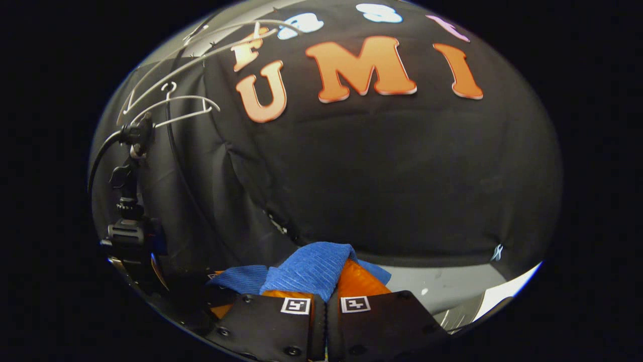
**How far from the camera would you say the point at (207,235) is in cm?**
72.1 centimeters

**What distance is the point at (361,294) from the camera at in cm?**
7.5 centimeters

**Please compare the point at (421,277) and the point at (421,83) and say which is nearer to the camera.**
The point at (421,83)

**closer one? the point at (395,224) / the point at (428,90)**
The point at (428,90)

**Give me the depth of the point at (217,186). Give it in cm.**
80.3 centimeters

